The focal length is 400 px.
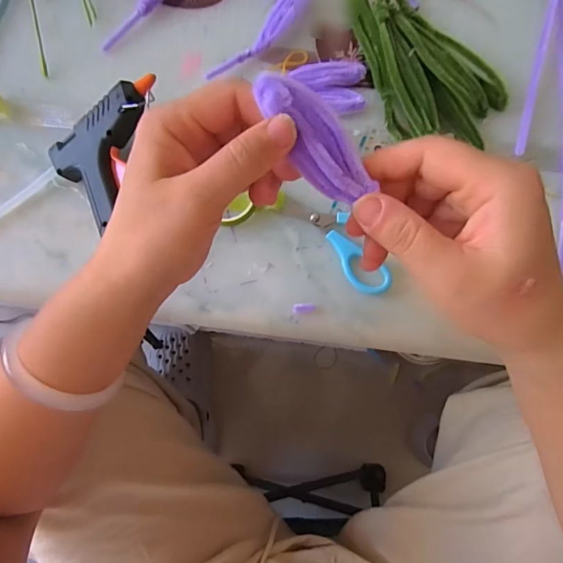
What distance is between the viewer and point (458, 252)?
0.574 ft

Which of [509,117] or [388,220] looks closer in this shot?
[388,220]

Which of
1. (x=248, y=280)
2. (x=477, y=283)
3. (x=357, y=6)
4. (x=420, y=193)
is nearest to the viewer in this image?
(x=477, y=283)

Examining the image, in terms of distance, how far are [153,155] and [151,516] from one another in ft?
1.04

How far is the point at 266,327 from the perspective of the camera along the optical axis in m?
0.33

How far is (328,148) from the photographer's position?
0.611ft

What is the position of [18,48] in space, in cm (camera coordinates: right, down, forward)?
(-25.7, -22.7, 39.0)

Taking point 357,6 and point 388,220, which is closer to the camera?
point 388,220

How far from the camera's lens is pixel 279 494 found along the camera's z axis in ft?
1.96

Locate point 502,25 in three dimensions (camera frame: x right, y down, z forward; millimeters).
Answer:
(195, -225, 368)

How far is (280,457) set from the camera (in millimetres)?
764

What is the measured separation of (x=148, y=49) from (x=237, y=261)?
0.23 m

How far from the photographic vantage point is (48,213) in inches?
14.13

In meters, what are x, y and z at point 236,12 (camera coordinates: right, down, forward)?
(-0.043, -0.255, 0.388)

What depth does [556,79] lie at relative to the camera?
13.83 inches

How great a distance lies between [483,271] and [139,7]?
0.39 m

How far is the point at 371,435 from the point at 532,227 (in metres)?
0.68

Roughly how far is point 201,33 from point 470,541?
20.41 inches

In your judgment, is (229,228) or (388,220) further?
(229,228)

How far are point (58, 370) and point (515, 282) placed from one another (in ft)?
0.74

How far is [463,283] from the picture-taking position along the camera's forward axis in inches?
6.80

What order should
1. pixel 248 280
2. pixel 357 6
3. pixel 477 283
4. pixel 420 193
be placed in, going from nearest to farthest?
1. pixel 477 283
2. pixel 420 193
3. pixel 248 280
4. pixel 357 6

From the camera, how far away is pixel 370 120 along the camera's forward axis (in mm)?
357
